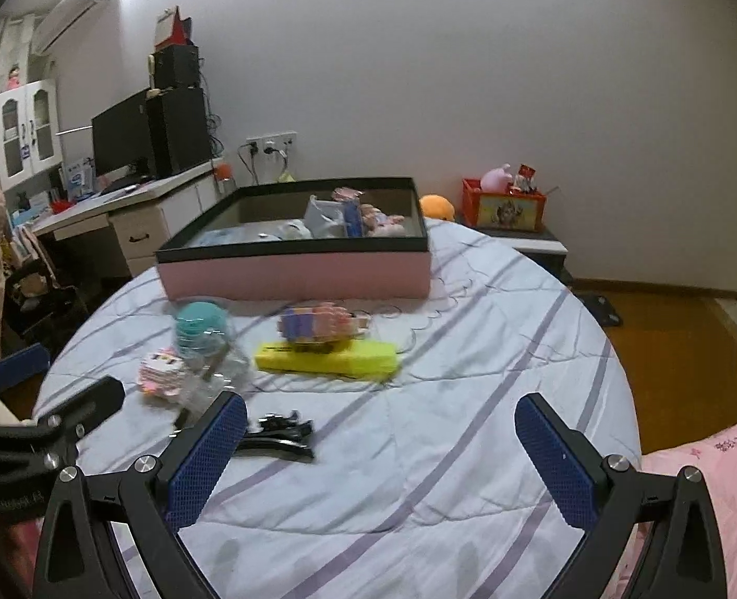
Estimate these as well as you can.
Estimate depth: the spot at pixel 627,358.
Approx. 42.2 in
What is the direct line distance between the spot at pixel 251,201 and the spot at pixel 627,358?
Approx. 59.8 in
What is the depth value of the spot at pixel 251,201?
Approx. 18.4 in
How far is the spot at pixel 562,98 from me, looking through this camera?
Approx. 40.4 in
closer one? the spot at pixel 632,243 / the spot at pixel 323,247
The spot at pixel 323,247
